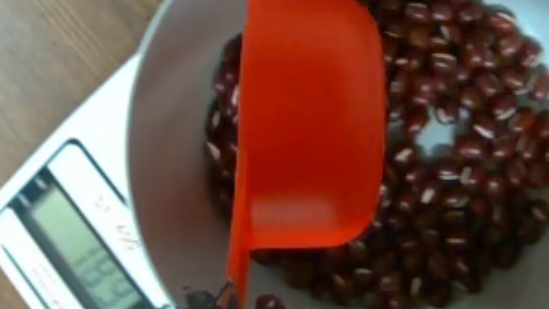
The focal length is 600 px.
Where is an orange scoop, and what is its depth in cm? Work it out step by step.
Location: (313, 65)
Opposite edges: (238, 147), (381, 156)
Size in pixels = √((381 − 238)² + (156 − 147)²) = 143 px
Physical size ≈ 2.8 cm
Distance from the camera = focal length × physical size ÷ size in pixels = 600 × 2.8 ÷ 143 = 11.7 cm
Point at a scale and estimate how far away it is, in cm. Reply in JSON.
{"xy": [61, 243], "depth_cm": 21.9}
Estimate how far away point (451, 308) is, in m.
0.154
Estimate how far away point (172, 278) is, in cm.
14.0
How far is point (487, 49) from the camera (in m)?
0.154
